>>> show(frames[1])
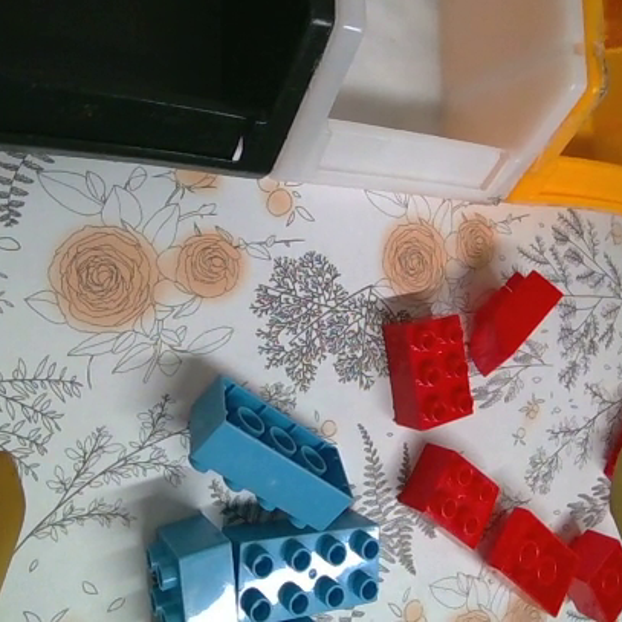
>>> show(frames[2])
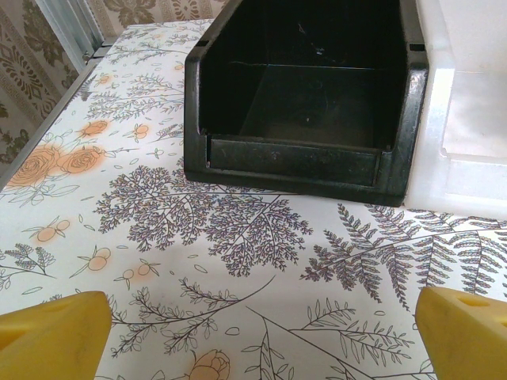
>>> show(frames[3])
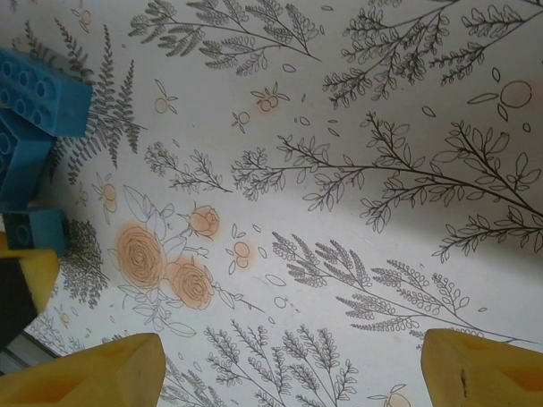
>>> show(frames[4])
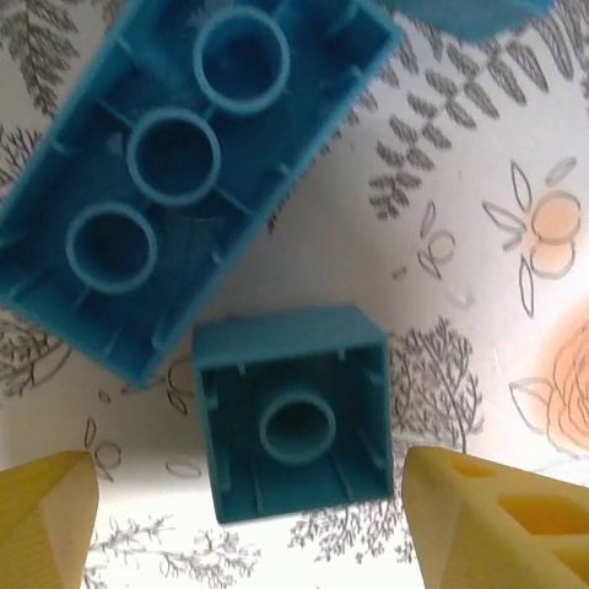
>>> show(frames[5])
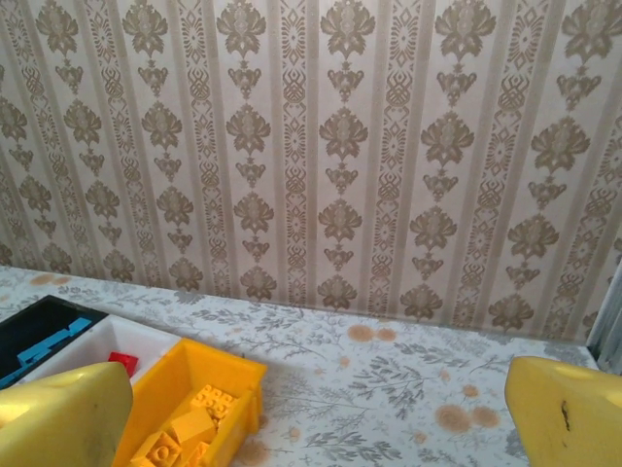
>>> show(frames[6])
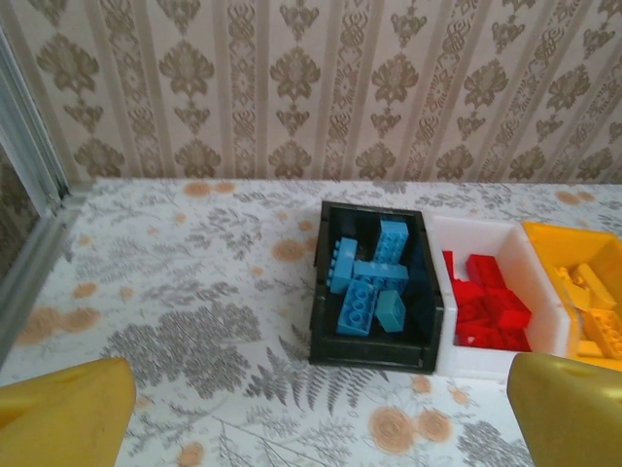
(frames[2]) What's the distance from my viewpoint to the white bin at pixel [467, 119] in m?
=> 0.222 m from the camera.
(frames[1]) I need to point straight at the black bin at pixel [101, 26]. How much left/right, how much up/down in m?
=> Slide 0.080 m left and 0.052 m up.
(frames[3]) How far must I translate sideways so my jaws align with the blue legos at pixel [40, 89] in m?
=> About 0.139 m left, I think.
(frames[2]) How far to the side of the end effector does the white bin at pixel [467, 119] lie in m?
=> Just about 0.151 m right.
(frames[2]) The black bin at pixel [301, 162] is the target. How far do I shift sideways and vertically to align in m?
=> The offset is 0.022 m right and 0.014 m up.
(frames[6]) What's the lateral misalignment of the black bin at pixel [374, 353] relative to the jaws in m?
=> Should be 0.054 m right.
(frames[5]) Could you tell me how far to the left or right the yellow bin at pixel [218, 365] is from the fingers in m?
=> Roughly 0.112 m left.
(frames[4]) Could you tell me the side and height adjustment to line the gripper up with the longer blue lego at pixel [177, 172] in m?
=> 0.013 m left and 0.055 m up.
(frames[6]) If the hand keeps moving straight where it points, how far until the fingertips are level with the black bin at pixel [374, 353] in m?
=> 0.200 m.
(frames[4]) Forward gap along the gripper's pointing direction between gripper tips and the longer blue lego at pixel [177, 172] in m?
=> About 0.012 m along the axis.
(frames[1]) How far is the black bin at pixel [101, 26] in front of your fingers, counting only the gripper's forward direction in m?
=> The black bin at pixel [101, 26] is 0.173 m ahead.
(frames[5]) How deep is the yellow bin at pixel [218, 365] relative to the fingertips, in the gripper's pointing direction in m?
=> 0.274 m from the fingertips.
